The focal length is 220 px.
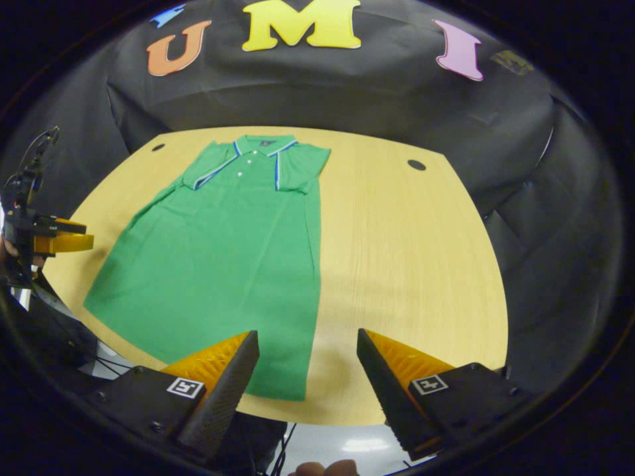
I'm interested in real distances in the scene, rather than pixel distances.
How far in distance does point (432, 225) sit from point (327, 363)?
0.319 meters

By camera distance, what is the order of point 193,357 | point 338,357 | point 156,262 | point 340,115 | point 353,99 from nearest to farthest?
1. point 193,357
2. point 338,357
3. point 156,262
4. point 353,99
5. point 340,115

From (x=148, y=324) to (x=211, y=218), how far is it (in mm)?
221

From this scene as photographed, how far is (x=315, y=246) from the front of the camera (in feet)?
1.001

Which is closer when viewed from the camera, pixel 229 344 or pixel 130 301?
pixel 229 344

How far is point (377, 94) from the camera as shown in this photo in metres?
0.467

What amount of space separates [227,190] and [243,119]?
425 millimetres

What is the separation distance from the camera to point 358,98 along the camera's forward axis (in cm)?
48.9

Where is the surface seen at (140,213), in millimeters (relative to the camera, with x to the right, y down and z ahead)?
(-348, -58, 310)

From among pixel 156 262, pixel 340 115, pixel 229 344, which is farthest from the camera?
pixel 340 115

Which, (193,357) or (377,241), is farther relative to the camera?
(377,241)

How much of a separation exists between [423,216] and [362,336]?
12.45 inches

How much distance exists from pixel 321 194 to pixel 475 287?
0.334m

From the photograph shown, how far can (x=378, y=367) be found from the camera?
0.095 metres

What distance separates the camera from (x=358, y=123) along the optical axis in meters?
0.570

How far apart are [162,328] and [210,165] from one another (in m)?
0.398

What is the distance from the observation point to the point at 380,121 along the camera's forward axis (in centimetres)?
55.2

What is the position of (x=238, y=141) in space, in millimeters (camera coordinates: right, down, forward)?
(-217, -311, 514)

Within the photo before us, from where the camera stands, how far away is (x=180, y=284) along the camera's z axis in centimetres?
24.3

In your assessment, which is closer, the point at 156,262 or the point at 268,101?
the point at 156,262

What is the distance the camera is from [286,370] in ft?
0.626

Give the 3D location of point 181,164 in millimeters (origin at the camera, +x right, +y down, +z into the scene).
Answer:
(-349, -220, 441)

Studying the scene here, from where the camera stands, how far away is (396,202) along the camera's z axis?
1.276ft
